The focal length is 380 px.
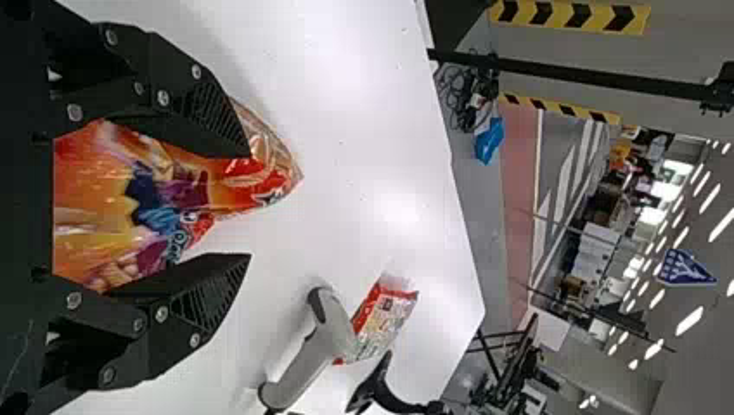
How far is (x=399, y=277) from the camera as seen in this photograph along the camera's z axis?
2.722ft

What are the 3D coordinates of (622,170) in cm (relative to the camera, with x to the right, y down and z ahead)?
(647.1, -90.3, 944.5)

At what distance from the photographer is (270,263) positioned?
1.447 ft

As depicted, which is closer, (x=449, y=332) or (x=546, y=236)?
(x=449, y=332)

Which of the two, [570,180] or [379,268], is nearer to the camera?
[379,268]

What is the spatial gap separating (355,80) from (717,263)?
352.50 inches

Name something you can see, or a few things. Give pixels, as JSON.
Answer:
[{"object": "bag", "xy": [173, 196]}]

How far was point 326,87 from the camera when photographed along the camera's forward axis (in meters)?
0.409

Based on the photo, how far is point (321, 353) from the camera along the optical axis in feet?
1.598

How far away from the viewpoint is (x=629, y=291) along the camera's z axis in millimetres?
8842

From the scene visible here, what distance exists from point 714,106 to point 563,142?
4.360m

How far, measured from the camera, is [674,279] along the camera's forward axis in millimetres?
4024

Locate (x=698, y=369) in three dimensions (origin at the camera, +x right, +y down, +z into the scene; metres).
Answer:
(5.113, 2.529, 5.751)

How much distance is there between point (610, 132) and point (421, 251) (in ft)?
30.596

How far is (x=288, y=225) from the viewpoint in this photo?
0.441 metres

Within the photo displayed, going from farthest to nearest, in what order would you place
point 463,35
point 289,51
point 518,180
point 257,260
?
point 518,180 > point 463,35 > point 257,260 > point 289,51

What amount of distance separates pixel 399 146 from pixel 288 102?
22.7 cm

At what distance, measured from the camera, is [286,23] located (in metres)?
0.343
